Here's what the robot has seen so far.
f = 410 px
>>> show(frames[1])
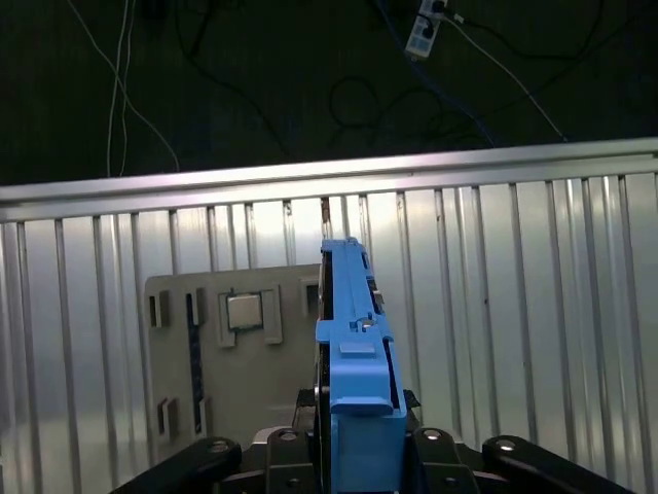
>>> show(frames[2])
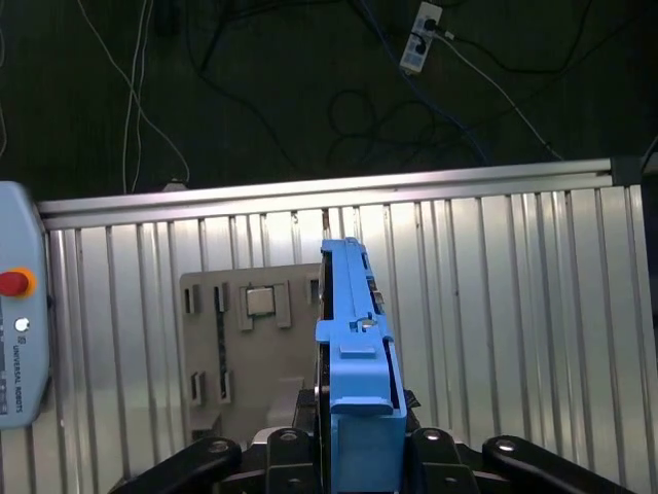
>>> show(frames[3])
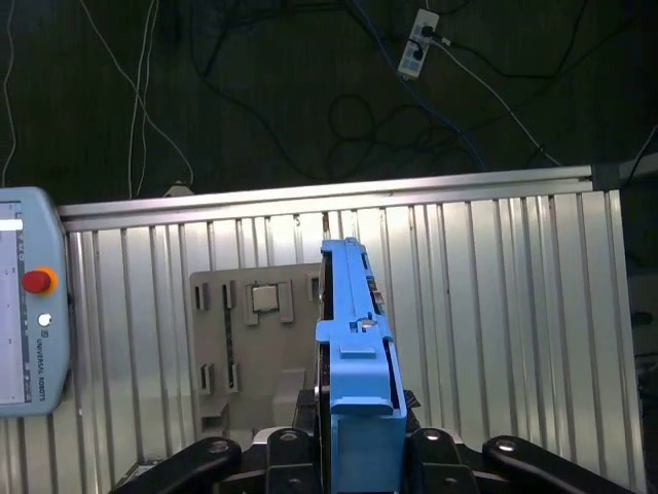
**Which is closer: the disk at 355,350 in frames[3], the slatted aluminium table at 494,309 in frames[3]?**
disk

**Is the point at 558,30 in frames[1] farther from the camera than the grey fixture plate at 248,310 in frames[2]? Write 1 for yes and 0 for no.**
1

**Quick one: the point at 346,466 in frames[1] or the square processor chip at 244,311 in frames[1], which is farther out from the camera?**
square processor chip at 244,311 in frames[1]

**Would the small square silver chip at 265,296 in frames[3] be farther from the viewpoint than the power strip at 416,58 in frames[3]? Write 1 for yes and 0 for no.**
0

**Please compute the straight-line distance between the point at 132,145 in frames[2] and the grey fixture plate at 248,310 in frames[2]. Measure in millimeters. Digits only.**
1108

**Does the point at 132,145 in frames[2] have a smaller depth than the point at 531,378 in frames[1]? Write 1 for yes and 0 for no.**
0

